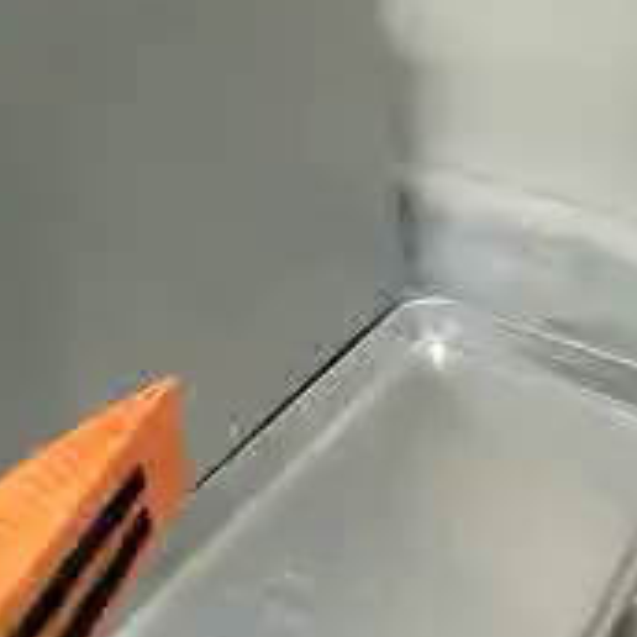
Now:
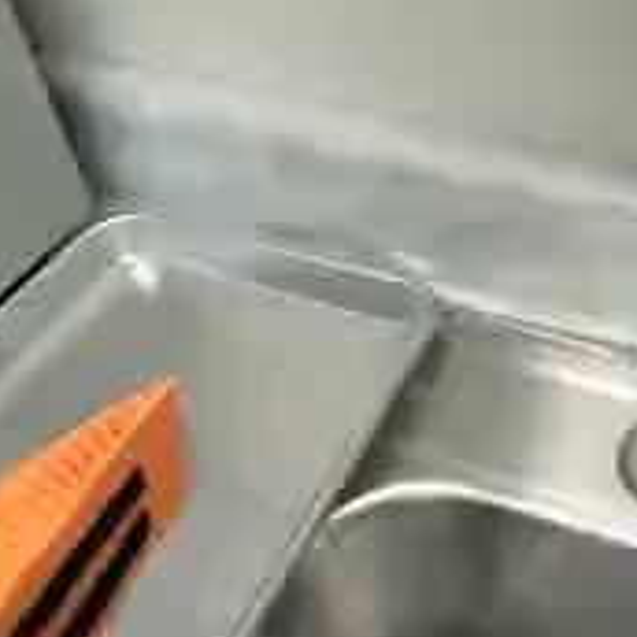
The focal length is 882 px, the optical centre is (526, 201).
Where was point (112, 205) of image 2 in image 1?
[421, 291]
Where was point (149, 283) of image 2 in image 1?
[444, 363]
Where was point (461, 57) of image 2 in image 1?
out of view
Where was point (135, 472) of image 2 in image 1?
on the gripper
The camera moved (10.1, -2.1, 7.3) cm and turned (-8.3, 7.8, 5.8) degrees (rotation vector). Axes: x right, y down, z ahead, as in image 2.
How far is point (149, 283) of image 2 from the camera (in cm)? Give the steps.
In image 1: (444, 363)
Lens distortion: small
Without the rotation = (444, 363) rotated by (8.3, -7.8, -5.8) degrees = (334, 249)
Shift in x = 334 − 149 = 185 px
Pixels from centre = 334 − 526 = -192 px
Depth = (focal length × move right − pixels from centre × move ahead) ÷ shift = (882 × 10.1 − (-192) × 7.3) ÷ 185 = (8908.2 − (-1401.6)) ÷ 185 = 10309.8 ÷ 185 = 55.7 cm
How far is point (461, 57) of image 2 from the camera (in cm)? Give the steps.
In image 1: out of view, so can't triangulate
Estimated depth ≈ 46.7 cm
